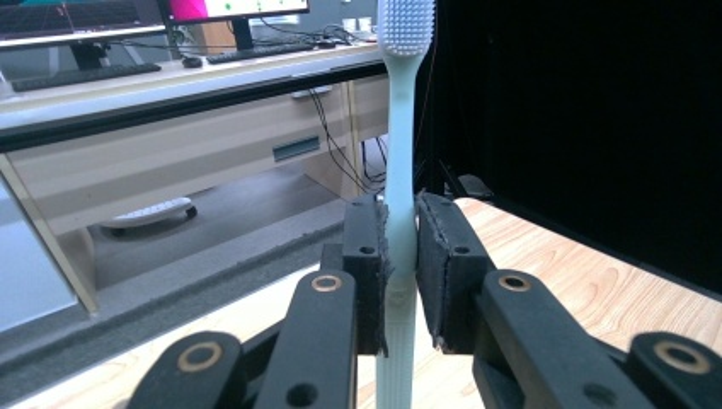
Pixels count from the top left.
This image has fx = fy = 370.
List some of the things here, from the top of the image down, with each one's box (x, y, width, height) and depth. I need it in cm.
1. black keyboard: [206, 43, 109, 22], 163.6 cm
2. white office desk: [0, 44, 388, 266], 122.2 cm
3. black computer mouse: [182, 56, 21, 12], 146.2 cm
4. black keyboard: [12, 63, 150, 29], 139.1 cm

